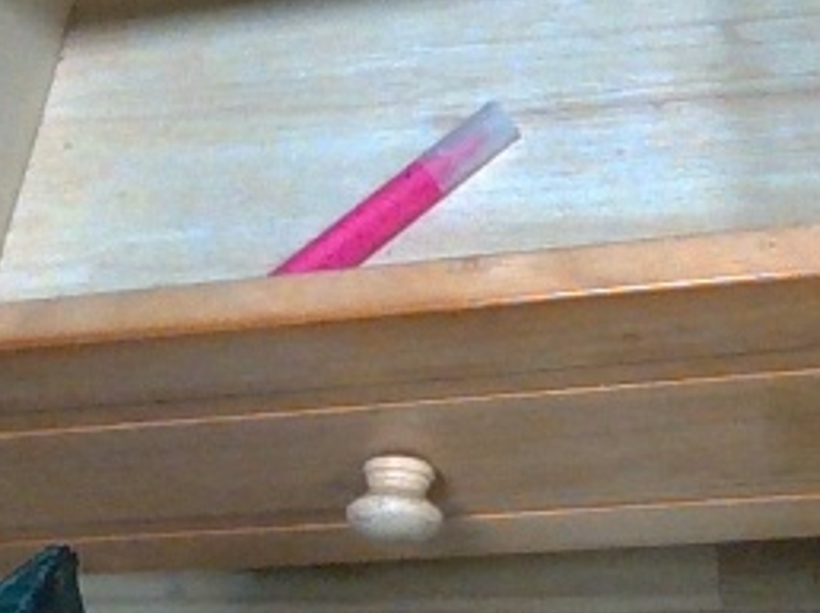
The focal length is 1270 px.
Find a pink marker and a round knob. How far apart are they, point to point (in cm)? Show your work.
Pink marker: pixel (487, 134), depth ~ 43.4 cm
Round knob: pixel (395, 516), depth ~ 32.0 cm
Gap in the image plane ~ 11.3 cm
Depth gap = 43.4 - 32.0 = 11.4 cm
Straight-line distance = sqrt(gap in the image plane**2 + depth gap**2) = sqrt(11.3**2 + 11.4**2) = 16.1 cm
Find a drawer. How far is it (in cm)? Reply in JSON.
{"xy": [783, 277], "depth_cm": 25.7}
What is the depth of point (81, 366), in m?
0.29
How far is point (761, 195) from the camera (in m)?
0.40
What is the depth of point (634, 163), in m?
0.42
